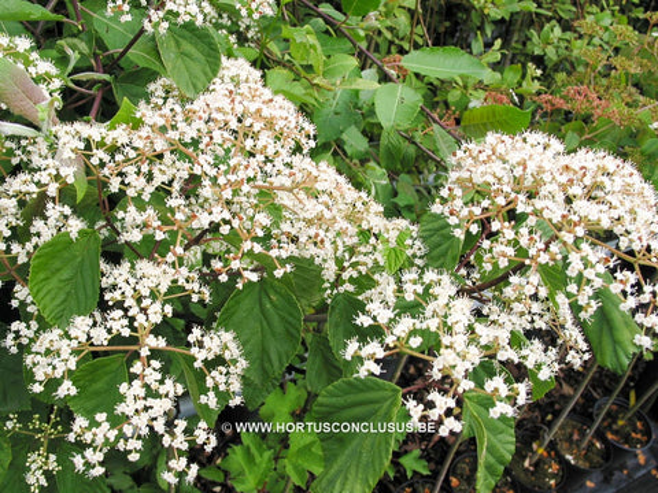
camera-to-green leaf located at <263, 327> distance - 0.813 metres
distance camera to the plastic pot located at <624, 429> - 1.408 metres
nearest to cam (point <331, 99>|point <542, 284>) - point <542, 284>
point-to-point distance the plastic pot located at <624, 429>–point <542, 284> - 0.757 metres
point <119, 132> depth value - 0.779 metres
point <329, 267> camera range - 0.832 metres
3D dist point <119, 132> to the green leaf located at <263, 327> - 0.241 metres
